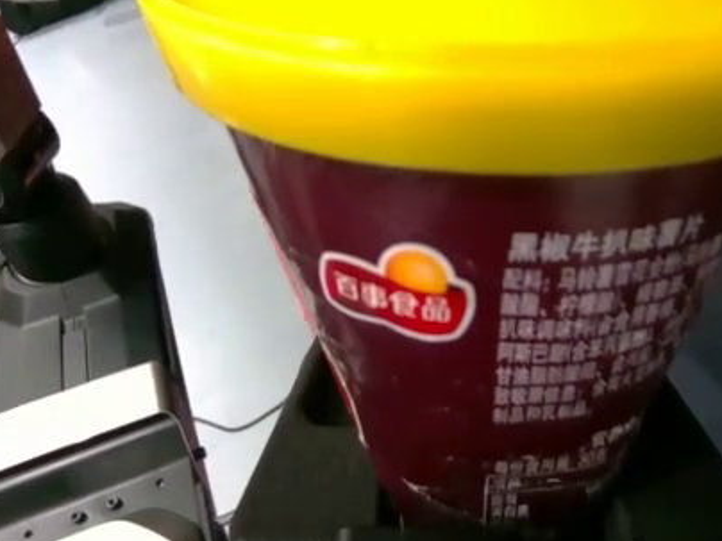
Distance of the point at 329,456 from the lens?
8.0 centimeters

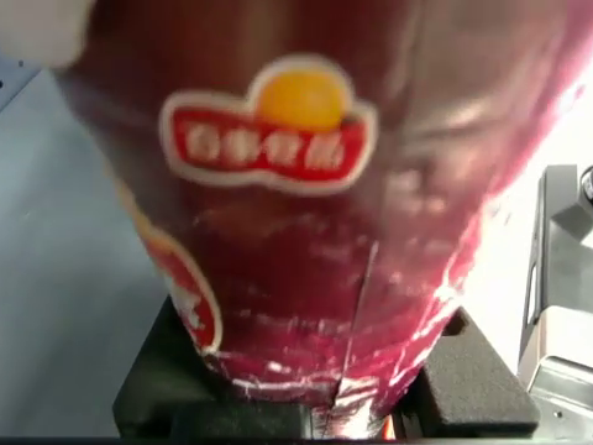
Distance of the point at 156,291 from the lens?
22.2 centimeters

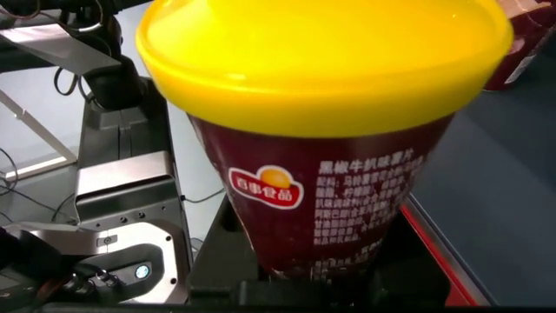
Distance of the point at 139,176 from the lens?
43.8 centimeters

